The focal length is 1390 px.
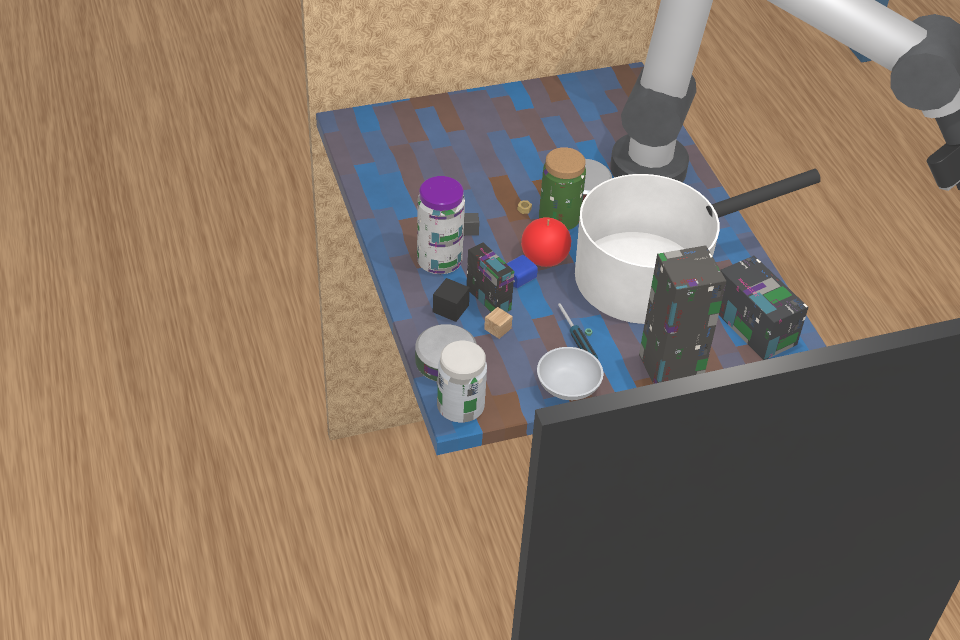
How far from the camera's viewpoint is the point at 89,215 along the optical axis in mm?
3380

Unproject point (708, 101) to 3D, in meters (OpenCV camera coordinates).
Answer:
(0.625, -0.597, 3.795)

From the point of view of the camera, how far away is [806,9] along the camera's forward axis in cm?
191.5

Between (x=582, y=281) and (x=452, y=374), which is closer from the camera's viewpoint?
(x=452, y=374)

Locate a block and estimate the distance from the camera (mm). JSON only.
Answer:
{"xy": [471, 224], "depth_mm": 2096}

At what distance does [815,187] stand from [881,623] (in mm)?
1936

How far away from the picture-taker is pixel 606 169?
2181mm

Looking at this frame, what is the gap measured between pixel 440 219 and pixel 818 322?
4.993 feet

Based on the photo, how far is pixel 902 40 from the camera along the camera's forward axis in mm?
1915

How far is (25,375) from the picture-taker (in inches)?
118.83

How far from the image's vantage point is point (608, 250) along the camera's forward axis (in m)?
2.097

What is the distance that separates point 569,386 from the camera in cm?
190.5

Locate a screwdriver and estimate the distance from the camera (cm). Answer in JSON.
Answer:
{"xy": [578, 335], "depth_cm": 195.7}

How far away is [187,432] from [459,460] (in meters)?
0.577

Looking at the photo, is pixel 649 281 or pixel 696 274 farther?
pixel 649 281

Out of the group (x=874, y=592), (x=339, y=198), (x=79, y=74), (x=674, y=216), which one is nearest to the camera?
(x=874, y=592)

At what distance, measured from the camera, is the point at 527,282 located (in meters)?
2.042

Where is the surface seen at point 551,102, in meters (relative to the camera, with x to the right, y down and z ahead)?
(0.121, -0.368, 2.352)

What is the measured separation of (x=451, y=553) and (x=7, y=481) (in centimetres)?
91.7
